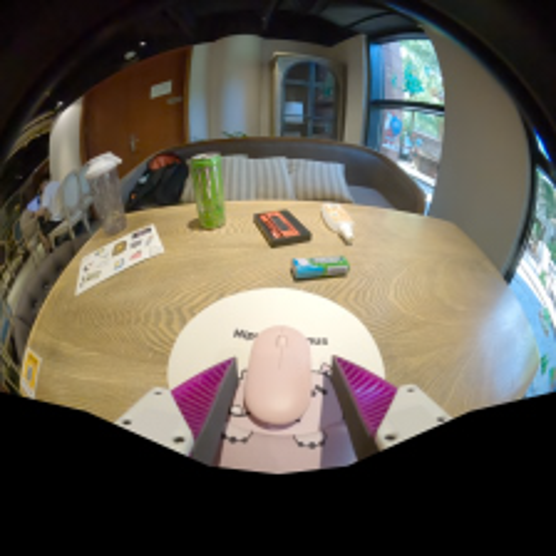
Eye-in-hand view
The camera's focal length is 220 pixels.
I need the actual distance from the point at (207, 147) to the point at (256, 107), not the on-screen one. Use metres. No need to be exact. About 1.52 metres.
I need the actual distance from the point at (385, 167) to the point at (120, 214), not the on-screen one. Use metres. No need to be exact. About 1.46 metres.
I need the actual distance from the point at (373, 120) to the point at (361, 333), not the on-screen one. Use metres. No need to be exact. About 2.42 metres.
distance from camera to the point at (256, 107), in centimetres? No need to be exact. About 211 centimetres.
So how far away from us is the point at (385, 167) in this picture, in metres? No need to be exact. About 1.18 metres.
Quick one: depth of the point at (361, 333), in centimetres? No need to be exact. About 24 centimetres.
